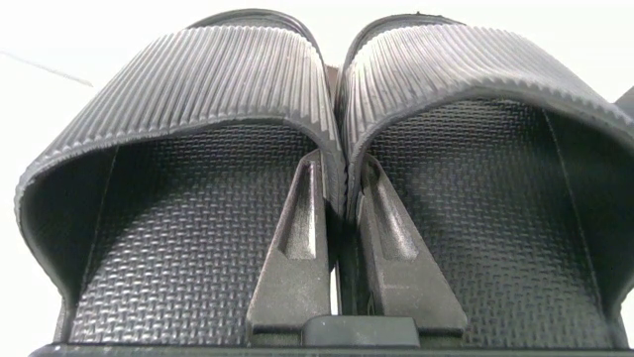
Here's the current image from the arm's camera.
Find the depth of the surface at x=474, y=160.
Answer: Roughly 0.122 m.
